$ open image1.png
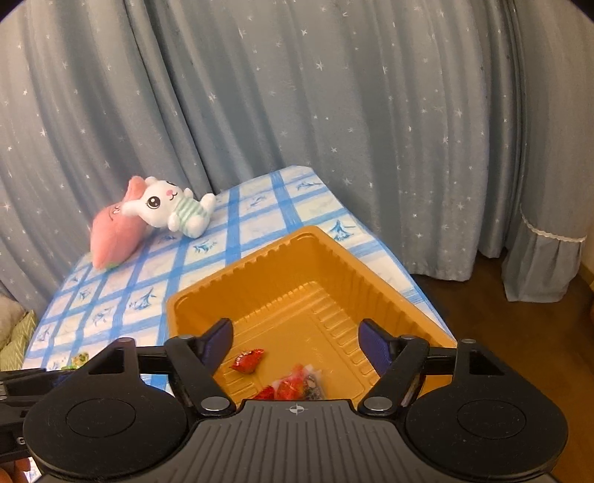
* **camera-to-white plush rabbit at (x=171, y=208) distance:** 0.519 m
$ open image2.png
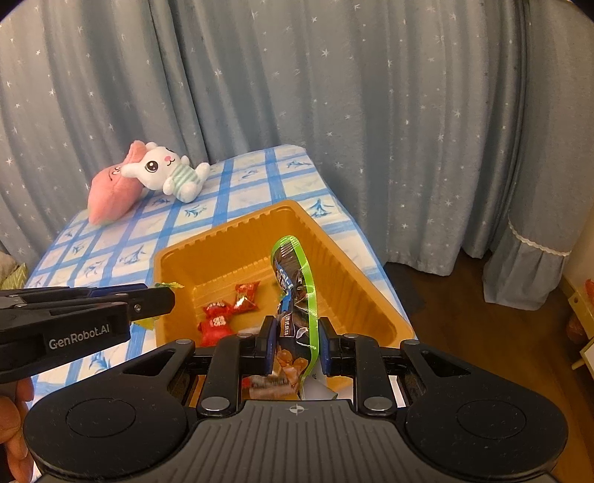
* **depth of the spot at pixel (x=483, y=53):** 0.571 m
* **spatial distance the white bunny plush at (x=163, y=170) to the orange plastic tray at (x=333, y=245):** 0.433 m
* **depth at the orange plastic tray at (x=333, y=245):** 0.304 m
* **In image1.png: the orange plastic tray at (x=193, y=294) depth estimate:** 0.325 m
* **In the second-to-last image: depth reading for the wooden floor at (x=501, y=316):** 0.965 m
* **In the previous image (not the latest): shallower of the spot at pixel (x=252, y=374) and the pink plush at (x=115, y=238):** The spot at pixel (x=252, y=374)
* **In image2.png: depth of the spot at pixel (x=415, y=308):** 1.154 m
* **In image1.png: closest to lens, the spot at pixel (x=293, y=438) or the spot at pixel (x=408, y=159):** The spot at pixel (x=293, y=438)
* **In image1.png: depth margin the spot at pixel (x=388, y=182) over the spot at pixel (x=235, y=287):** 0.590 m
